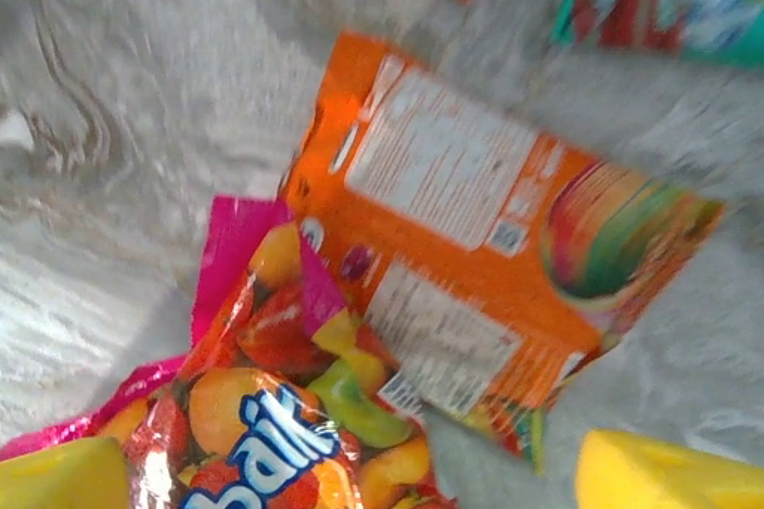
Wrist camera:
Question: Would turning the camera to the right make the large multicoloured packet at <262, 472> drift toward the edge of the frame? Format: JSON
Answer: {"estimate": "yes"}

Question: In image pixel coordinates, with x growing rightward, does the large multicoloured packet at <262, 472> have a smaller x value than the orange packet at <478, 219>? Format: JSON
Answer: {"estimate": "yes"}

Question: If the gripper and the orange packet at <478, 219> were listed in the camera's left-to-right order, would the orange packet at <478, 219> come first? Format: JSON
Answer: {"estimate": "no"}

